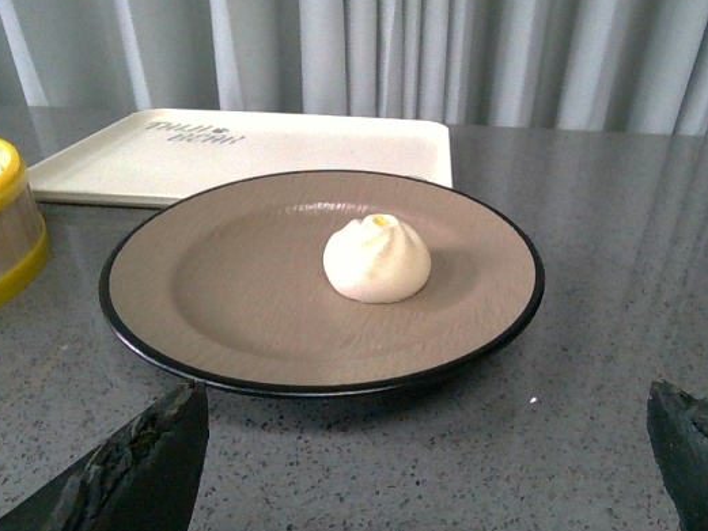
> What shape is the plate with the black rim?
Round
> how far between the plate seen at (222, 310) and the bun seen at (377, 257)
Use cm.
8.5 cm.
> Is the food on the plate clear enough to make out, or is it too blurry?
It is clear enough to make out, with its folds visible.
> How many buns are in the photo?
One bun
